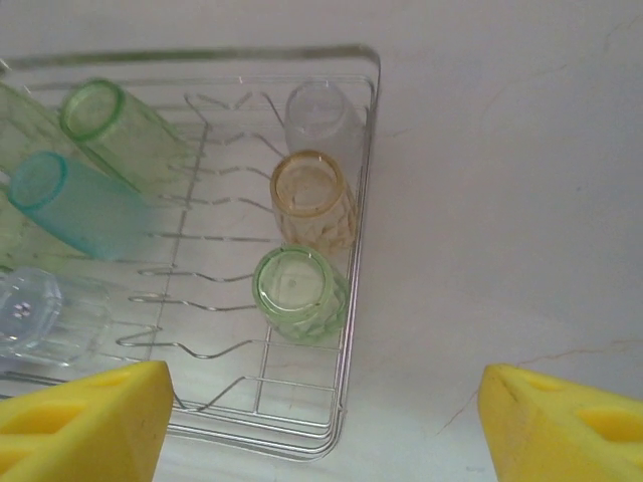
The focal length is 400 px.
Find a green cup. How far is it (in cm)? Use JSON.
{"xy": [296, 290], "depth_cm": 26.4}
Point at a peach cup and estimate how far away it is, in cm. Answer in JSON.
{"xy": [311, 196], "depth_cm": 28.9}
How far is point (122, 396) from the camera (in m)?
0.073
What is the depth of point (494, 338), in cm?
32.6
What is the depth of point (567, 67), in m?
0.396
